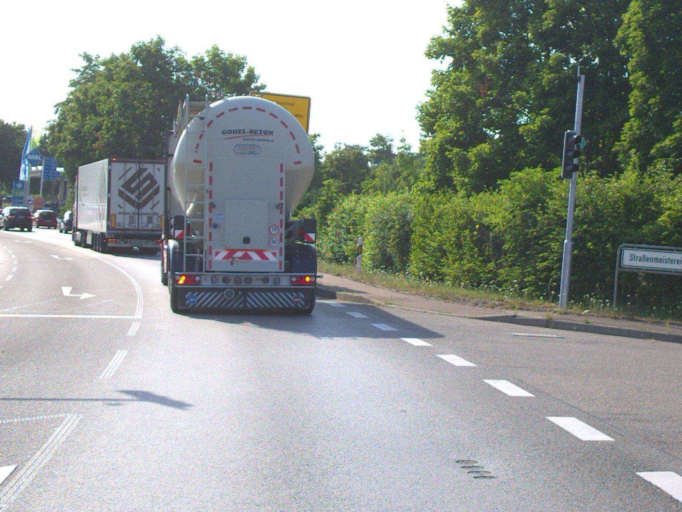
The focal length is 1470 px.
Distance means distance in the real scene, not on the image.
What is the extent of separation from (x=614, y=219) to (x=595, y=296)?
5.12 feet

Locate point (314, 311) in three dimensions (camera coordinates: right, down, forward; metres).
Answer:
(-0.46, 0.95, 25.23)

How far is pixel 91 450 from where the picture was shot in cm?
1013

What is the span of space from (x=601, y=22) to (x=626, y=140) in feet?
10.4

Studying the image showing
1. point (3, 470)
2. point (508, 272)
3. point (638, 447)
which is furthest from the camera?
point (508, 272)

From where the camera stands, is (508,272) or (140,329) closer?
(140,329)

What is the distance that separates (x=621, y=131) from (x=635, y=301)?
25.6 feet

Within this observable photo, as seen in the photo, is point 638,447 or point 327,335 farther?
point 327,335

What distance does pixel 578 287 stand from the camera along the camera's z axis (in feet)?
89.9

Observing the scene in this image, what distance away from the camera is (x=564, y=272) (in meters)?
28.7

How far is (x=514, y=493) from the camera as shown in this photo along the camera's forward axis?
8.69 m

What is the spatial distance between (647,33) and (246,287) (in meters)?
12.1

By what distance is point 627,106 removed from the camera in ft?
115

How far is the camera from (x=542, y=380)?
50.6 feet

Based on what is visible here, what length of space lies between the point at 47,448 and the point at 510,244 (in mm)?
22132

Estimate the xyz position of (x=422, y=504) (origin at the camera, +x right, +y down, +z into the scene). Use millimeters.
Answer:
(456, 1390, 8266)

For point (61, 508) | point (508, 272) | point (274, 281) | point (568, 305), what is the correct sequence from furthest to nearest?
point (508, 272)
point (568, 305)
point (274, 281)
point (61, 508)

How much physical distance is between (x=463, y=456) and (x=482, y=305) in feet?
59.5

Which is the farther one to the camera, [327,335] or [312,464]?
[327,335]

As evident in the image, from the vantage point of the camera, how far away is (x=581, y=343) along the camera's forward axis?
72.4 feet

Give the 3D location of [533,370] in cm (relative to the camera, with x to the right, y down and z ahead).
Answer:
(216, 128, 1649)

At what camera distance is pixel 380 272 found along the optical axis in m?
37.7

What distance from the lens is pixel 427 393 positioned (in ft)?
45.8
